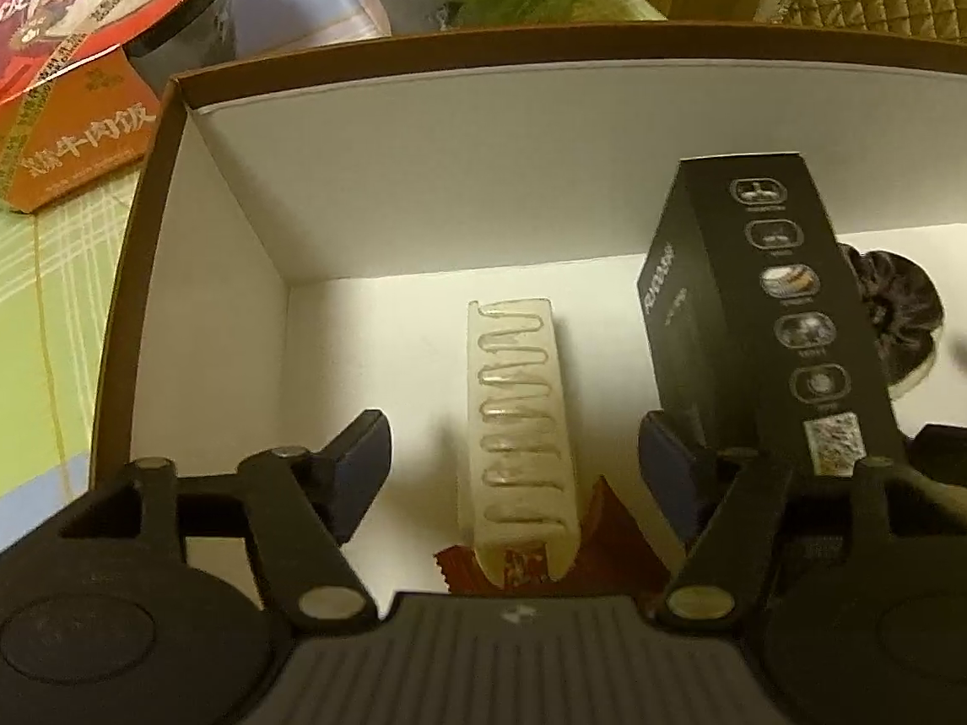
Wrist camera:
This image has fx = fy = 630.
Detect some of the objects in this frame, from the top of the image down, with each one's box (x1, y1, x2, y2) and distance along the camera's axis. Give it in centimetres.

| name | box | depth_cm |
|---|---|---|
| black cardboard box | [639, 154, 903, 475] | 15.0 |
| dark brown flower-shaped object | [840, 245, 944, 396] | 20.2 |
| white ridged plastic object | [461, 299, 580, 586] | 15.5 |
| red wrapper | [435, 478, 670, 605] | 17.6 |

